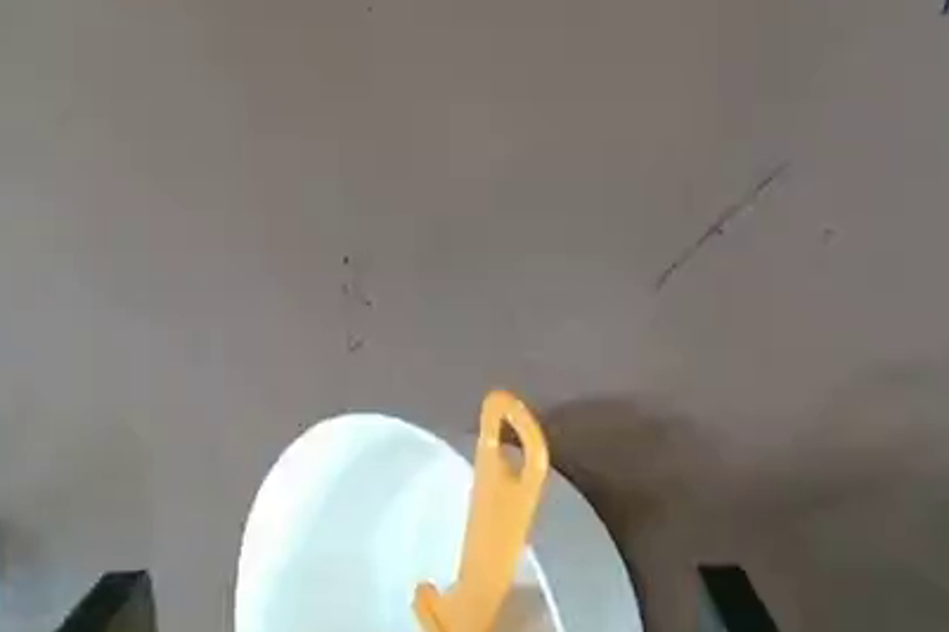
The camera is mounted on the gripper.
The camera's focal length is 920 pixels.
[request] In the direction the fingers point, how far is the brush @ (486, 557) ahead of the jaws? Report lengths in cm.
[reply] Approx. 4.4 centimetres.
